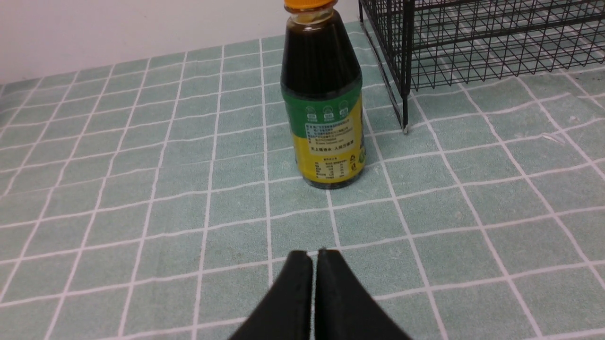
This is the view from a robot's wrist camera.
Q: Point to a rack, then give the depth in m.
A: <406, 47>, 0.303 m
Q: How far off is pixel <171, 121> from whoever took this picture (m)?
A: 0.424 m
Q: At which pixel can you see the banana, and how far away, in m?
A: not in the image
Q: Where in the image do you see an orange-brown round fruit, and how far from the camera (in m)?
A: not found
